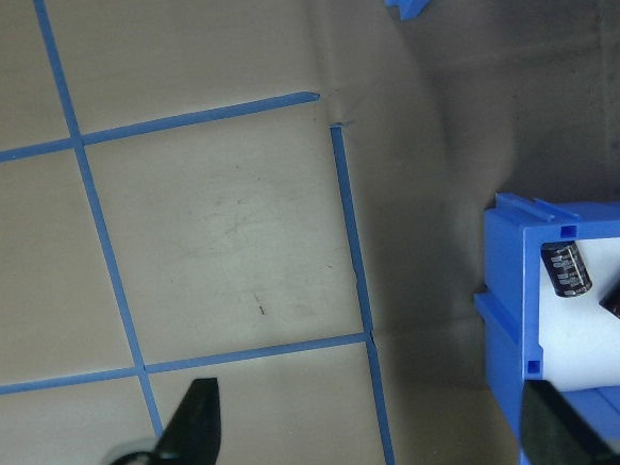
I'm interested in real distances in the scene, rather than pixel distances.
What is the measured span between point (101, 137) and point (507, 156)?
1.223 feet

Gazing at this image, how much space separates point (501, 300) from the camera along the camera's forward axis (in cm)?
41.6

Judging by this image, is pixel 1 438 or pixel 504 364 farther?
pixel 1 438

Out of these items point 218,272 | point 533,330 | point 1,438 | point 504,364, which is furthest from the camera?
point 1,438

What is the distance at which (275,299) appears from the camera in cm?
48.7

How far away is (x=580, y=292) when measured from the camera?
15.95 inches

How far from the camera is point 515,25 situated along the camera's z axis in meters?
0.414

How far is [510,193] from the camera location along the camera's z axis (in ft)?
1.466

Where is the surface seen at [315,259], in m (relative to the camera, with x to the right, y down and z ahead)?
(0.005, 0.026, 0.474)

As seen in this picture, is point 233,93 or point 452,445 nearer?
point 233,93

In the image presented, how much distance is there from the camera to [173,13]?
0.432 m

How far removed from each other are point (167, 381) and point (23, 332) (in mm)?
156

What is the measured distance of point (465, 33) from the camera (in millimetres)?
418

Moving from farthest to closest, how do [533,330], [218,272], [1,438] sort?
1. [1,438]
2. [218,272]
3. [533,330]

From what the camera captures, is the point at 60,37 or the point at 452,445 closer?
the point at 60,37

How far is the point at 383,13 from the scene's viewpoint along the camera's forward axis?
420 mm

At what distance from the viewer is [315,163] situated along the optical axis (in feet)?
1.485

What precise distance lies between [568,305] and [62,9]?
525mm

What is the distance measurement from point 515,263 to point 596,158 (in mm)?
149

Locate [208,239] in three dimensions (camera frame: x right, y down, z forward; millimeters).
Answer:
(-97, 7, 477)

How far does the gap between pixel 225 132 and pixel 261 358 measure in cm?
22.7

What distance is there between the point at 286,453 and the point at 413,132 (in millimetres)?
357

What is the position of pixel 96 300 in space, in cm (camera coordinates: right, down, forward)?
(-21.5, 6.9, 50.0)
